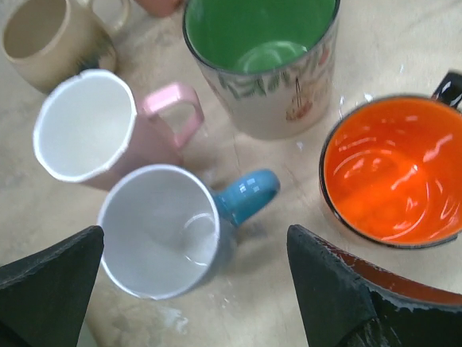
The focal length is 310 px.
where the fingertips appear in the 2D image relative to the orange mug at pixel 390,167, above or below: below
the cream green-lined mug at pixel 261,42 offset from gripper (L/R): right: 0.058 meters
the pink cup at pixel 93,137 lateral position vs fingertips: left: 0.092 meters
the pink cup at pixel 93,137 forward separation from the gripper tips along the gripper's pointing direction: 0.123 meters
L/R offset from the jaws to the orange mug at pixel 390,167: right: 0.150 meters
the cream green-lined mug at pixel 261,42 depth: 0.299 meters
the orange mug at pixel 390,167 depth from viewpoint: 0.241 meters
